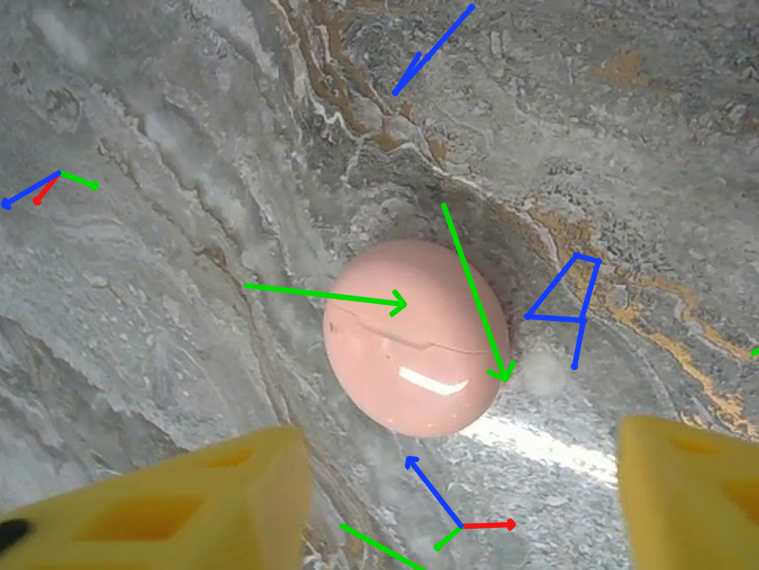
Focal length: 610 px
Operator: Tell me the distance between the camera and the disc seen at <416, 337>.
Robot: Roughly 13.8 cm.
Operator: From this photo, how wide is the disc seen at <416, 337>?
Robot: Roughly 4.8 cm.
